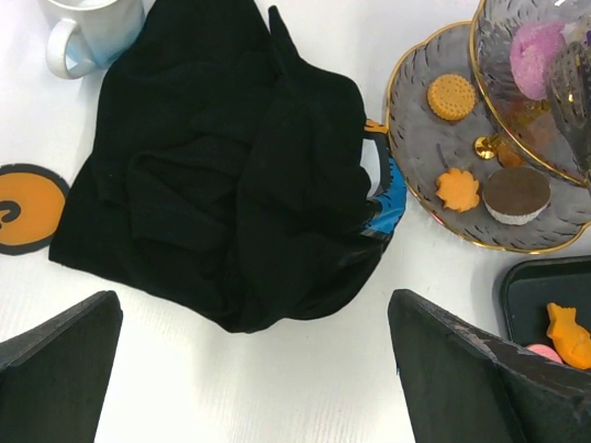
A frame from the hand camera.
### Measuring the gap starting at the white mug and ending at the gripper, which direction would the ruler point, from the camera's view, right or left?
right

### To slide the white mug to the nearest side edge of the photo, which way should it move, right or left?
left

